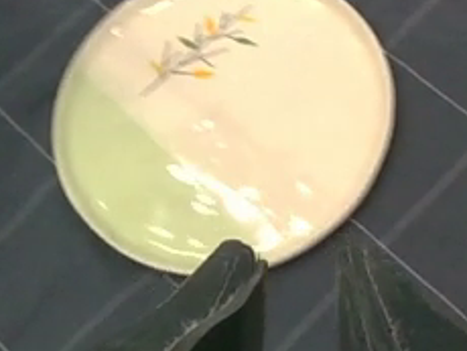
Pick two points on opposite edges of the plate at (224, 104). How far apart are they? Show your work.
Actual size ≈ 21.1 cm
Opposite edges: (54, 134), (391, 102)
Apparent size = √((391 - 54)² + (134 - 102)²) = 339 px
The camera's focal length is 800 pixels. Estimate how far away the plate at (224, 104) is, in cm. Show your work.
Distance from the camera = focal length · actual size / apparent size = 800 · 21.1 / 339 = 49.8 cm
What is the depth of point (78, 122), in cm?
50.3
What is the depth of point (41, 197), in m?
0.492
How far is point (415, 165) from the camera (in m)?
0.474
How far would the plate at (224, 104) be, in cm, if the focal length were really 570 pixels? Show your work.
Distance from the camera = focal length · actual size / apparent size = 570 · 21.1 / 339 = 35.5 cm
